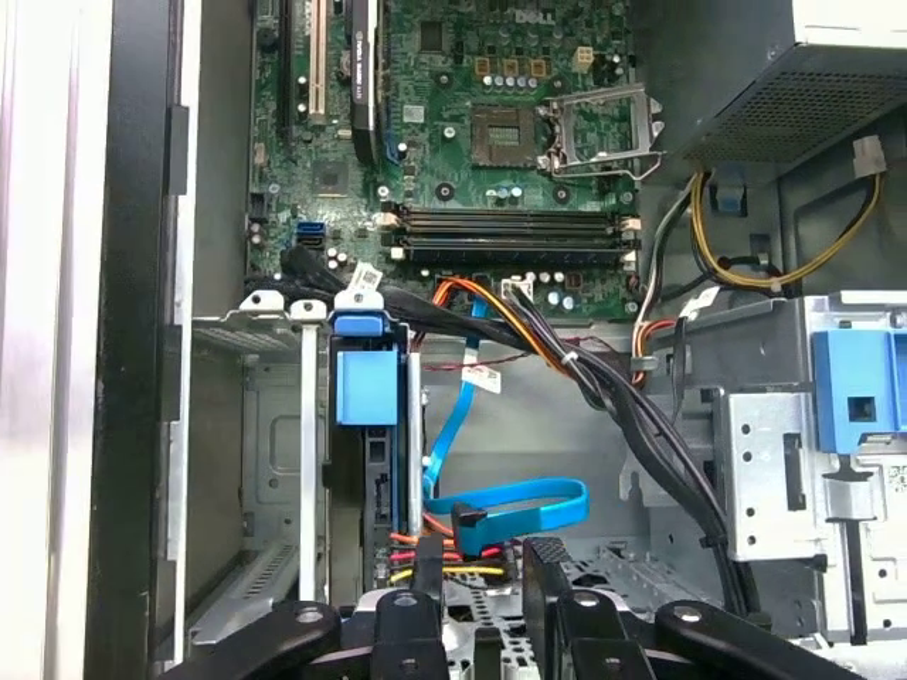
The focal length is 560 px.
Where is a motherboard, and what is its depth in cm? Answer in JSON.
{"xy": [430, 135], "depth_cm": 35.7}
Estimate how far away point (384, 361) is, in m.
0.201
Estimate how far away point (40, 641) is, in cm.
16.3
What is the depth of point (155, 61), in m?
0.187
